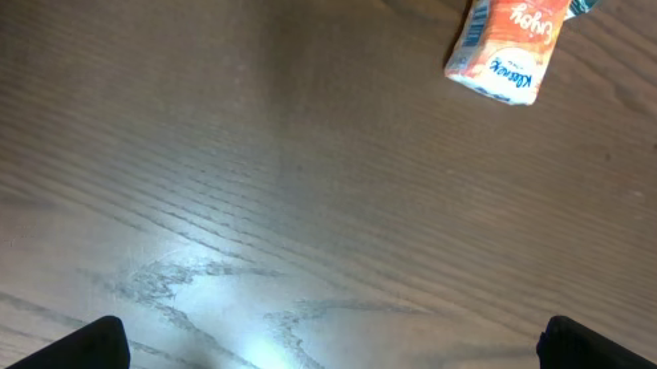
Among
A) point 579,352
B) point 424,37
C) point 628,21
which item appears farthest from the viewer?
point 628,21

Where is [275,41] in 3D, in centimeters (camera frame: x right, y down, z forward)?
(-3.2, -8.7, 26.4)

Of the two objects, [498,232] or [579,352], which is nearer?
[579,352]

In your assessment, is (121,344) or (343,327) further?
(343,327)

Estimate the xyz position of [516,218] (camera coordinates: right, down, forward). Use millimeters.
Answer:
(133, 24, 303)

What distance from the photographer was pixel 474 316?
0.308m

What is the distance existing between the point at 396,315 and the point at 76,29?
26.8 centimetres

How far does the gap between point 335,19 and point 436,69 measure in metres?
0.073

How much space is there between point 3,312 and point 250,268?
150mm

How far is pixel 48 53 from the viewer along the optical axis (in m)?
0.245

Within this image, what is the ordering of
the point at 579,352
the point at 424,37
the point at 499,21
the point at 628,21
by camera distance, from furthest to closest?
the point at 628,21, the point at 424,37, the point at 499,21, the point at 579,352

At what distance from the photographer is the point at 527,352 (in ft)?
1.047

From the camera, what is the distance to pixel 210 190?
269mm

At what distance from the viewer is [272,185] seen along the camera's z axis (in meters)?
0.274

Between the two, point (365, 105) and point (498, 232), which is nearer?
point (365, 105)

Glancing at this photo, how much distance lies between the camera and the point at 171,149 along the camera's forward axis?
0.262m

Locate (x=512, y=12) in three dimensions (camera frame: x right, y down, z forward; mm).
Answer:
(107, -99, 249)

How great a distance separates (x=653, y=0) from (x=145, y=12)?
1.109 feet

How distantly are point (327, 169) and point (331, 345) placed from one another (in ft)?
0.399

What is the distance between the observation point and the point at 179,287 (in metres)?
0.273

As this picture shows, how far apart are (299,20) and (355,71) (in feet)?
0.150

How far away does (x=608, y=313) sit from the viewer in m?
0.326

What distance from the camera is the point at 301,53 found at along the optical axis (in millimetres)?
267
